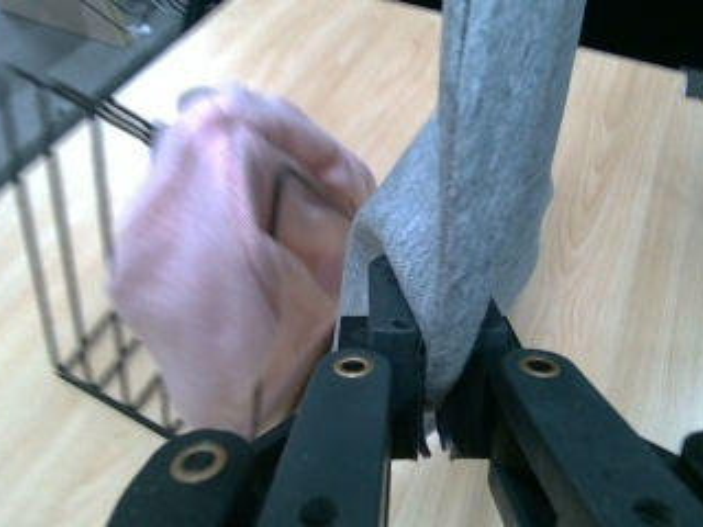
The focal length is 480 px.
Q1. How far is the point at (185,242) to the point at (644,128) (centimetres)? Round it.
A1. 44 cm

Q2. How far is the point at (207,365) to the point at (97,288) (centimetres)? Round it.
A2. 21 cm

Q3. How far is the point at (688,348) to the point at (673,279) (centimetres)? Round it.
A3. 6 cm

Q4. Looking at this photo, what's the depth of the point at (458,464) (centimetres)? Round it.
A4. 29 cm

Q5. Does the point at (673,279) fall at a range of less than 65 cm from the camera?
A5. Yes

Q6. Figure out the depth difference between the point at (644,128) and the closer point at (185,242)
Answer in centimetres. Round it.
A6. 26 cm

